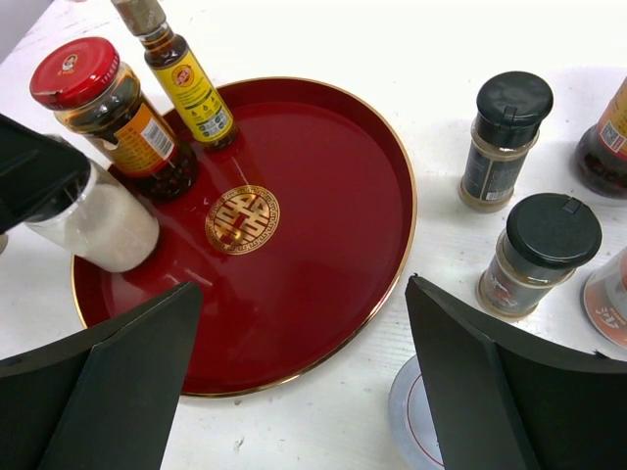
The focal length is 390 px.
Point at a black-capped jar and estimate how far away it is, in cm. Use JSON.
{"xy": [514, 100], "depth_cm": 21.9}
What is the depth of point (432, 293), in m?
0.122
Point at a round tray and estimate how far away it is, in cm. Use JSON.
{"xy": [312, 186], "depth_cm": 34.3}
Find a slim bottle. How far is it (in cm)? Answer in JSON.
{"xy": [174, 66], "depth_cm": 30.3}
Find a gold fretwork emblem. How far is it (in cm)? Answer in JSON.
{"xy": [242, 219], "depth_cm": 34.2}
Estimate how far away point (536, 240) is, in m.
0.180
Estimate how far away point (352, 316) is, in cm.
28.1
